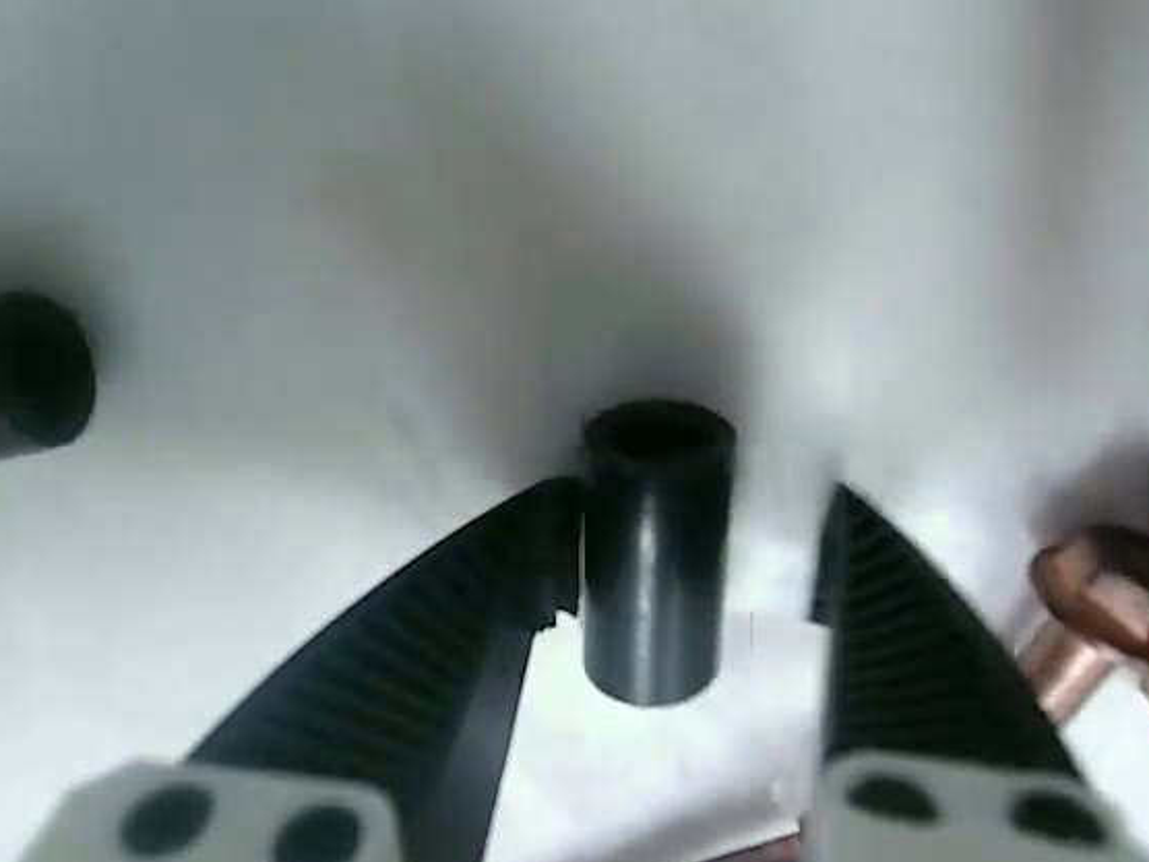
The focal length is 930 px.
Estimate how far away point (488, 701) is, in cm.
10.0
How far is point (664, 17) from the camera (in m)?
0.10
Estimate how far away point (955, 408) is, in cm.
12.0
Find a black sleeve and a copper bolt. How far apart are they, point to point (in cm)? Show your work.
Black sleeve: at (660, 552), depth ≈ 11.8 cm
Copper bolt: at (1102, 621), depth ≈ 12.8 cm
Difference in the image plane ≈ 6.2 cm
Depth difference = 12.8 - 11.8 = 1.0 cm
Total distance = √(difference in the image plane² + depth difference²) = √(6.2² + 1.0²) = 6.3 cm
